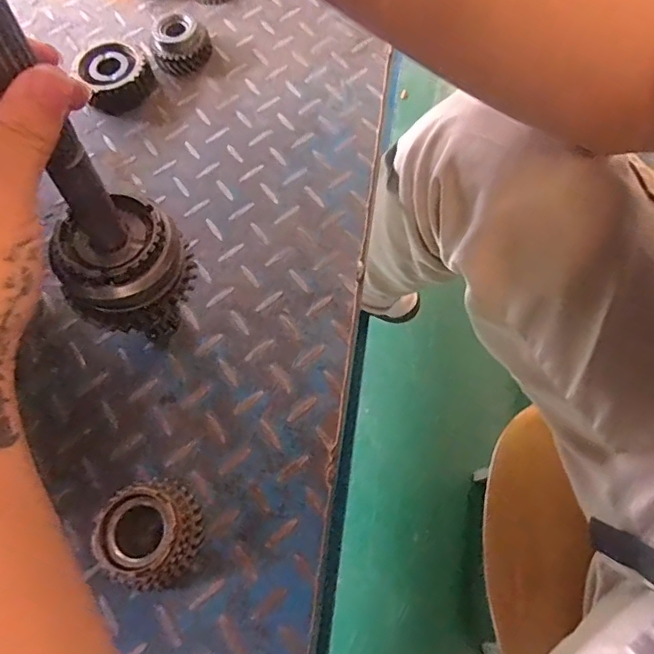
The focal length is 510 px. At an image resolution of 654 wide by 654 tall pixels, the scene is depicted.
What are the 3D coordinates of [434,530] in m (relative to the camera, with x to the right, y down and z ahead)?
(0.205, 0.388, 0.971)

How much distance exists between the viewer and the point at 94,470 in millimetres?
348

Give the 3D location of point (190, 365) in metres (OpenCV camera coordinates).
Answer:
(-0.100, 0.028, 0.376)

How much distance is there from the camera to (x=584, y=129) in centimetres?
29.6

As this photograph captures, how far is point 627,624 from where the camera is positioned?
387 mm

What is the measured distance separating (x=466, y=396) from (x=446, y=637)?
0.449 m

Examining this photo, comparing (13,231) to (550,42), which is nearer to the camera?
(13,231)

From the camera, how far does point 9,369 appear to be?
18.8 centimetres

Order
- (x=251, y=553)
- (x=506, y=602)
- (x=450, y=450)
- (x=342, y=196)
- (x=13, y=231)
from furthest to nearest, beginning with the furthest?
1. (x=450, y=450)
2. (x=506, y=602)
3. (x=342, y=196)
4. (x=251, y=553)
5. (x=13, y=231)

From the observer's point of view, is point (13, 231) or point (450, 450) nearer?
point (13, 231)

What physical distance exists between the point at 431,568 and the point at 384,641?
0.497 ft

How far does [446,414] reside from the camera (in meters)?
1.049

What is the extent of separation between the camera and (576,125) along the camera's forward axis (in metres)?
0.292

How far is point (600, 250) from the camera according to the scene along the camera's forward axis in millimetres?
350

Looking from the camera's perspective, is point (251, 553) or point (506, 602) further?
point (506, 602)

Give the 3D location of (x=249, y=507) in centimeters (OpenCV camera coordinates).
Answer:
(-5.0, 11.7, 33.2)

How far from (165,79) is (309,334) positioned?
304 mm

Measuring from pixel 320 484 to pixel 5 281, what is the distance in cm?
22.4

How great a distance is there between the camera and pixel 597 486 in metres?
0.462

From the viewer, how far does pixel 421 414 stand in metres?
1.041

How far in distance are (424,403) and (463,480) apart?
0.167 meters

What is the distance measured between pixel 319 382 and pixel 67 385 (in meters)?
0.185

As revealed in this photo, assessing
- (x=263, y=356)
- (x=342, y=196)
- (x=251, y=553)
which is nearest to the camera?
(x=251, y=553)
